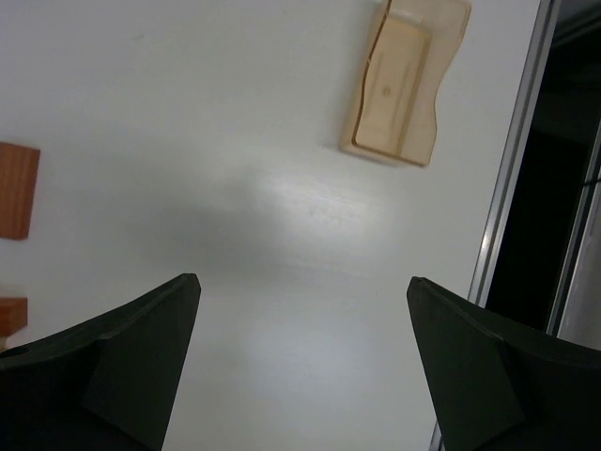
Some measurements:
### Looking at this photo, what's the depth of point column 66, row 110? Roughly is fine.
approx. 35 centimetres

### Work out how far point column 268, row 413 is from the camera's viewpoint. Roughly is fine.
approx. 42 centimetres

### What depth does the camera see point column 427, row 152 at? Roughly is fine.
approx. 36 centimetres

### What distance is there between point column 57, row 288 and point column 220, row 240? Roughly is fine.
approx. 17 centimetres

